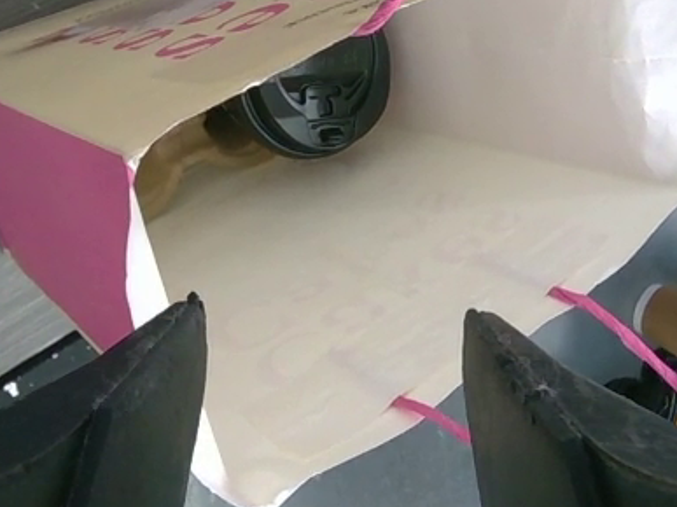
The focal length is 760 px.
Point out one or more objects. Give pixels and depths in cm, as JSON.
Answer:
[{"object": "bag", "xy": [390, 236], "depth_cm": 32.5}]

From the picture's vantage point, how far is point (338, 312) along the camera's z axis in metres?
0.287

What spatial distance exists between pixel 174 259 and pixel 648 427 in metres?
0.300

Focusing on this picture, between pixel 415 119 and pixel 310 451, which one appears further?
pixel 415 119

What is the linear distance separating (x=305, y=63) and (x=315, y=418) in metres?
0.197

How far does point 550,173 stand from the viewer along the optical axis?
13.23 inches

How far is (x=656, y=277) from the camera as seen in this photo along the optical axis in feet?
2.846

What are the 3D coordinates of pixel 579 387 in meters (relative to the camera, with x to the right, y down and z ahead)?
(0.031, 0.017, 0.097)

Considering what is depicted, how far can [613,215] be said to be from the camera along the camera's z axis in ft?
0.980

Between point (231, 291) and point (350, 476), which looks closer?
point (231, 291)

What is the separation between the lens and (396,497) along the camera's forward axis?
2.253 feet

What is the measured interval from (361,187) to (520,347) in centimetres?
26.8

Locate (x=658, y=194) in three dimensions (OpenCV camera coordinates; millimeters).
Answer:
(129, -24, 302)

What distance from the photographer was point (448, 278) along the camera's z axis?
11.43 inches

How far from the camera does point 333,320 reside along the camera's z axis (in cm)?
28.3

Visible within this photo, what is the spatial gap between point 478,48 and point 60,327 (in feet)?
0.932

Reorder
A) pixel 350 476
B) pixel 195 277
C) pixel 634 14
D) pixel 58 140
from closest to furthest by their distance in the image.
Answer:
1. pixel 58 140
2. pixel 634 14
3. pixel 195 277
4. pixel 350 476

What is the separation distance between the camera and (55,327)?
1.453 ft
